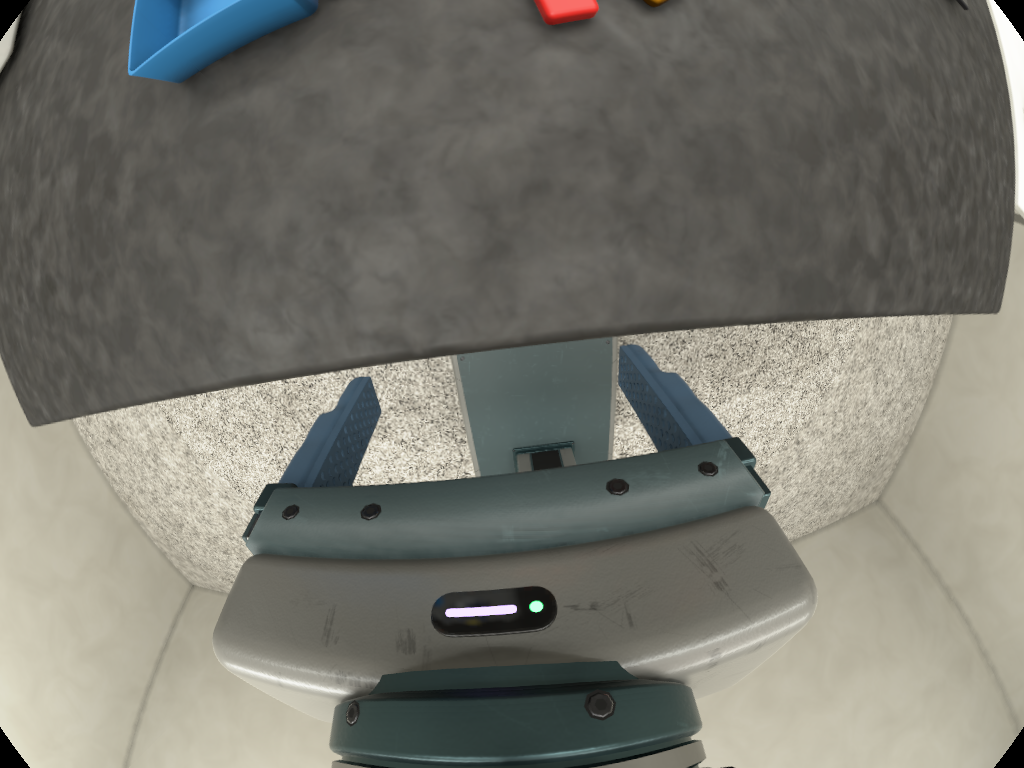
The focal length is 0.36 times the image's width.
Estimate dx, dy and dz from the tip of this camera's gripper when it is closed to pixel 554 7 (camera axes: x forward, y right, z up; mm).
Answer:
(13, 39, 283)

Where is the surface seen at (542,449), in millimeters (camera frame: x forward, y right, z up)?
(1056, 88, -189)

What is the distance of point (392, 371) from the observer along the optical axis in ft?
3.93

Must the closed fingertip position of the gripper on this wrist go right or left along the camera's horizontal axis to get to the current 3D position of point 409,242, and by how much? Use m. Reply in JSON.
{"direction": "left", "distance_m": 0.078}

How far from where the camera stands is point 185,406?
120.7 cm

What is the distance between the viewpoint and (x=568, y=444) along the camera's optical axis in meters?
1.06

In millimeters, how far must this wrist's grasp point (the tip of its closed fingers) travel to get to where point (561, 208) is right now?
189

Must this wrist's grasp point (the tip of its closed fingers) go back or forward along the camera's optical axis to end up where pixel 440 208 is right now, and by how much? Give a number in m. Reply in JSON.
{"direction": "forward", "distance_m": 0.111}

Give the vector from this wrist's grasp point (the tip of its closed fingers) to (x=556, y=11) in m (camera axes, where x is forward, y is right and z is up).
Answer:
(0.015, 0.041, 0.280)

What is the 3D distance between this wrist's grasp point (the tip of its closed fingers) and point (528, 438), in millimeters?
901

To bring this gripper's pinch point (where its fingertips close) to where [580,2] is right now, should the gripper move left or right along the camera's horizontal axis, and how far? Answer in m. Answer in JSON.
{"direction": "right", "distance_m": 0.060}

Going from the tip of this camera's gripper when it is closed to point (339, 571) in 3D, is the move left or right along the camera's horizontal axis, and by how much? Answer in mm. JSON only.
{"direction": "left", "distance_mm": 24}

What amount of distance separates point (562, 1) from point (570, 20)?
20 mm

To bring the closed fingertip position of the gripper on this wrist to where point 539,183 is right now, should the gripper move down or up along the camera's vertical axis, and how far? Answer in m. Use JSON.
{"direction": "up", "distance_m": 0.159}

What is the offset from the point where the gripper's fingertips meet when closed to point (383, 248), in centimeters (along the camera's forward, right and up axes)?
(12.3, -10.1, 11.2)

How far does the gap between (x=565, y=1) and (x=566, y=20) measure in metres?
0.02

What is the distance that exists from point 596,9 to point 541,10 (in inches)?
1.70

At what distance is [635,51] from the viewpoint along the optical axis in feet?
0.69

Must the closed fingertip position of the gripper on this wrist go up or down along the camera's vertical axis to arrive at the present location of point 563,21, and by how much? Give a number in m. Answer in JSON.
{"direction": "up", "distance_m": 0.285}

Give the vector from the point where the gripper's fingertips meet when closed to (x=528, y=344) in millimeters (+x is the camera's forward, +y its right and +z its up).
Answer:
(181, 22, 35)
